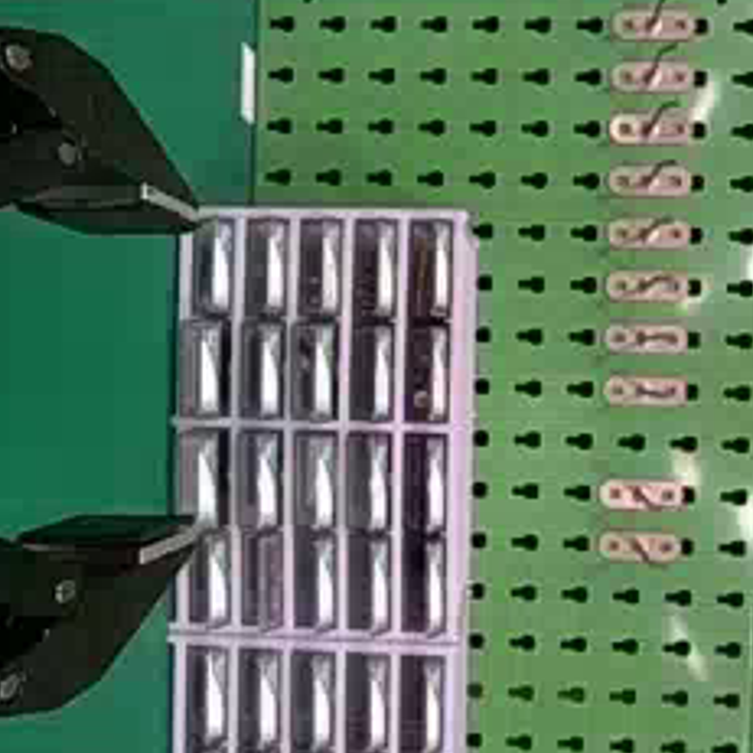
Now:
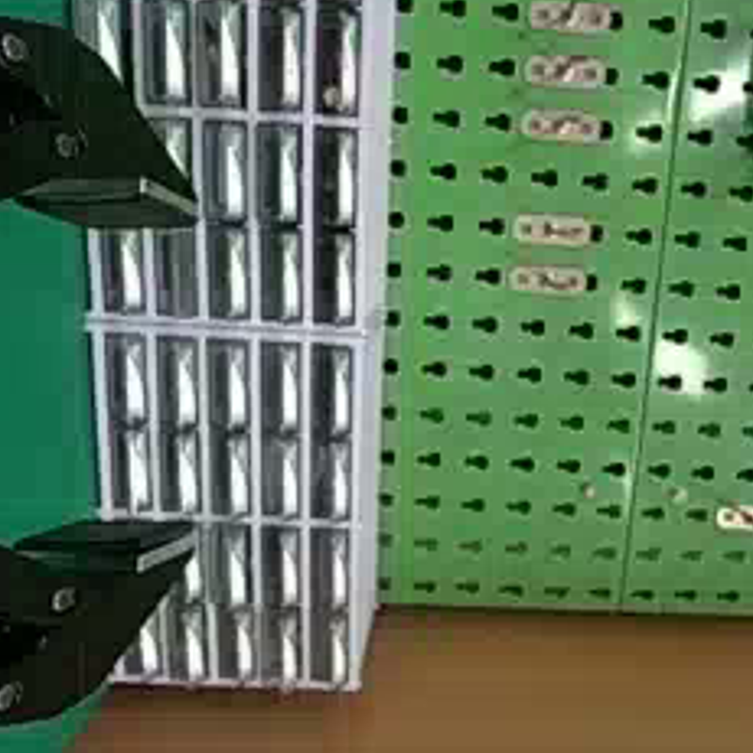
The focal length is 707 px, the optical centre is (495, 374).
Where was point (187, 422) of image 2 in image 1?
[267, 741]
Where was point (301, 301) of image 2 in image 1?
[390, 609]
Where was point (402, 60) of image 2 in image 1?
[483, 333]
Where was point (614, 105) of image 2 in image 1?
[699, 368]
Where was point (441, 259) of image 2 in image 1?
[527, 527]
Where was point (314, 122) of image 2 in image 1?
[404, 429]
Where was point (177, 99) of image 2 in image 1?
[271, 414]
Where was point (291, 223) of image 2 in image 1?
[381, 531]
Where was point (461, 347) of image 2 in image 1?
[550, 618]
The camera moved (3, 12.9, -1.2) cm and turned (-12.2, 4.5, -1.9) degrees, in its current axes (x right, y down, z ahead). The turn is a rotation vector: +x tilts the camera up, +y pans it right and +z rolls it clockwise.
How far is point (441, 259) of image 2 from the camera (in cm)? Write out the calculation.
In image 1: (527, 527)
Lens distortion: small
Corrected for the turn = (527, 527) rotated by (12.2, -4.5, 1.9) degrees = (469, 374)
Shift in y = 374 - 259 = 115 px
Pixels from centre = 374 - 374 = 0 px
Depth = (focal length * move down - pixels from centre * move ahead) / shift = (707 * 12.9 - 0 * (-1.2)) / 115 = (9120.3 - 0) / 115 = 9120.3 / 115 = 79.3 cm
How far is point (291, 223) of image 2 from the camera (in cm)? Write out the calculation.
In image 1: (381, 531)
Lens distortion: small
Corrected for the turn = (381, 531) rotated by (12.2, -4.5, 1.9) degrees = (324, 374)
Shift in y = 374 - 223 = 151 px
Pixels from centre = 374 - 374 = 0 px
Depth = (focal length * move down - pixels from centre * move ahead) / shift = (707 * 12.9 - 0 * (-1.2)) / 151 = (9120.3 - 0) / 151 = 9120.3 / 151 = 60.4 cm
